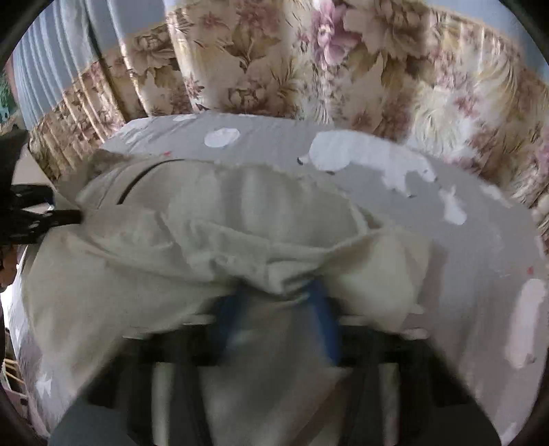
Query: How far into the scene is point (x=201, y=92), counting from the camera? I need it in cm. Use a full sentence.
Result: The estimated depth of point (x=201, y=92) from the camera is 33.4 cm.
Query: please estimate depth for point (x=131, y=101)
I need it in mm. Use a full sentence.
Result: The z-distance from the camera to point (x=131, y=101) is 442 mm.
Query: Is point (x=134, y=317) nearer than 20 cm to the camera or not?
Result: yes
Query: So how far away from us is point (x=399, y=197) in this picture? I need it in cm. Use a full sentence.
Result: Seen from the camera, point (x=399, y=197) lies at a depth of 19.8 cm.
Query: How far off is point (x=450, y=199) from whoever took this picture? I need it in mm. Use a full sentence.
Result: Point (x=450, y=199) appears at a camera distance of 187 mm.
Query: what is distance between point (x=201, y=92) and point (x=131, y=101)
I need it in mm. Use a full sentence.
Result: In the real scene, point (x=201, y=92) and point (x=131, y=101) are separated by 331 mm, point to point.
